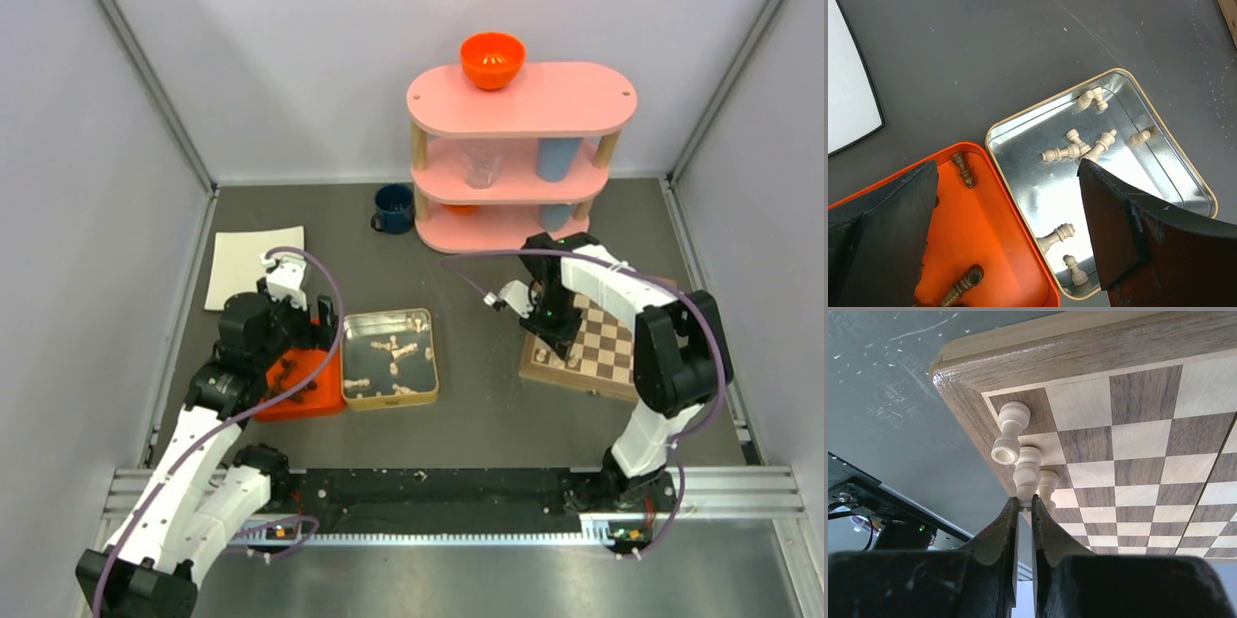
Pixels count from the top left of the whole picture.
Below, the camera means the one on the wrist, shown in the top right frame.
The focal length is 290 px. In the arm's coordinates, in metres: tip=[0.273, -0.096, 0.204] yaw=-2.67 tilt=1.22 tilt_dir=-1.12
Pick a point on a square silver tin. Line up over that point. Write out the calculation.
Square silver tin: pixel (1167, 174)
Spot straight below the gripper: (1001, 203)
Error right in the image: about 0.197 m
Error up in the image: about 0.033 m
Image right, in the arm's axes = (cos(yaw), sin(yaw)) = (cos(-2.67), sin(-2.67)) = (-0.891, -0.454)
Image up, in the arm's axes = (-sin(yaw), cos(yaw)) = (0.454, -0.891)
Move = error right * image right + error up * image up = 0.197 * (-0.891, -0.454) + 0.033 * (0.454, -0.891) = (-0.161, -0.119) m
New position = tip + move = (0.273, -0.096) + (-0.161, -0.119) = (0.112, -0.215) m
Length of the move = sqrt((-0.161)^2 + (-0.119)^2) = 0.200 m
Lined up to begin with (within 0.02 m)? 0.200 >= 0.02, so no
